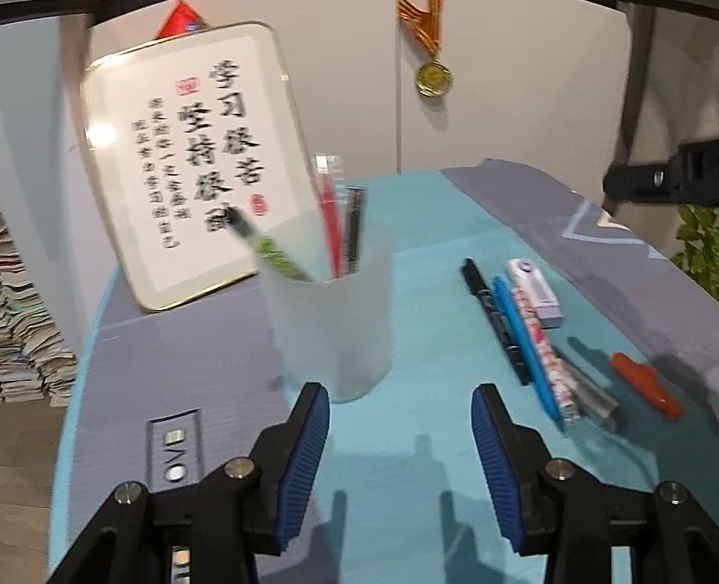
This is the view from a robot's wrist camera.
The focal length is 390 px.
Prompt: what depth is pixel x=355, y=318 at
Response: 8.0 inches

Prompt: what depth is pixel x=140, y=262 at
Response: 11.9 inches

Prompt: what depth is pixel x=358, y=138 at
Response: 25.8 inches

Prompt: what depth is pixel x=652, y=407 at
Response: 7.9 inches

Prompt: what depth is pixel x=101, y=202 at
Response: 11.2 inches

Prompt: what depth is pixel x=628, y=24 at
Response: 21.8 inches

